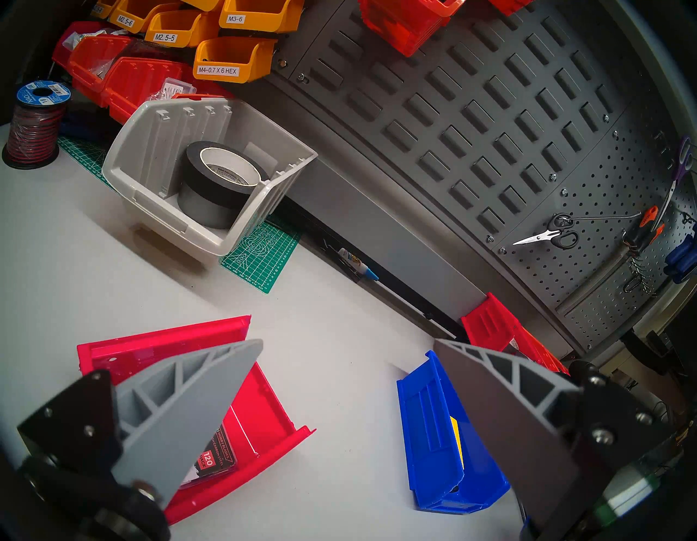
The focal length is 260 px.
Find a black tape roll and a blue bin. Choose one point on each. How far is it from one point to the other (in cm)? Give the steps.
Black tape roll: at (204, 166), depth ~ 28.1 cm
Blue bin: at (444, 487), depth ~ 24.3 cm
Offset in the image plane ~ 43.4 cm
Depth offset = 28.1 - 24.3 = 3.8 cm
Straight-line distance = sqrt(offset in the image plane**2 + depth offset**2) = sqrt(43.4**2 + 3.8**2) = 43.6 cm
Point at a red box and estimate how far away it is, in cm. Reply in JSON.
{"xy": [260, 431], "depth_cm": 21.8}
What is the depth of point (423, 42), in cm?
31.5
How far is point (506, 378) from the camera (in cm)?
7.2
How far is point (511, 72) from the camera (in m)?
0.338
